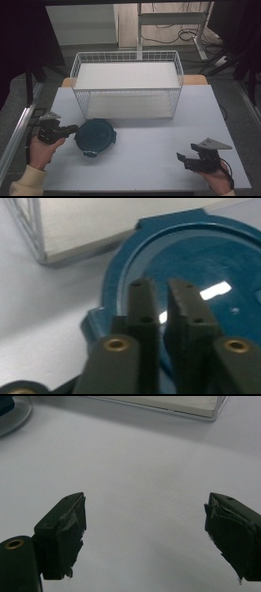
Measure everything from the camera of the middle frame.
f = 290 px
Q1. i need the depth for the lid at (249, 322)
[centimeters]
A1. It's 16.0 cm away.

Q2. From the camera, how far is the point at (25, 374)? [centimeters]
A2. Roughly 18.6 cm.

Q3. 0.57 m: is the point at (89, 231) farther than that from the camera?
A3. no

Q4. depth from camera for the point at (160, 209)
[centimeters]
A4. Somewhere near 26.7 cm.

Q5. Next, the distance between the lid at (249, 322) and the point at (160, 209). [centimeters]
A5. I get 14.8 cm.

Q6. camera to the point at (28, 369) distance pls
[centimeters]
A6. That's 18.8 cm.

